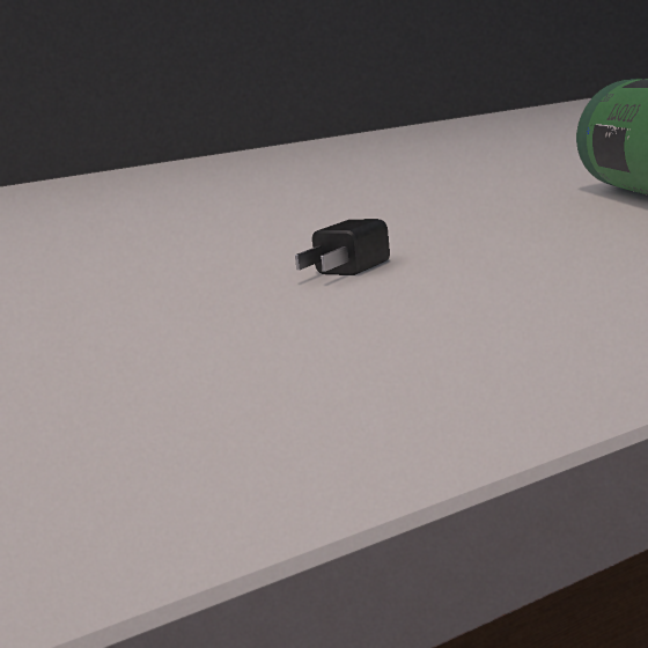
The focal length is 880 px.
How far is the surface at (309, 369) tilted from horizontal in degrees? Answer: 0 degrees
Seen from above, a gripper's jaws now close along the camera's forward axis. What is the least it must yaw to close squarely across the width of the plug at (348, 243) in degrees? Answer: 55 degrees
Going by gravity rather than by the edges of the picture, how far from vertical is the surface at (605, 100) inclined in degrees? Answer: 46 degrees
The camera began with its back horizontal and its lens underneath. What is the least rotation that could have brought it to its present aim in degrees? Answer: 74 degrees
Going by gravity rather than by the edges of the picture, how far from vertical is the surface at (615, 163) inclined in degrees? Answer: 19 degrees
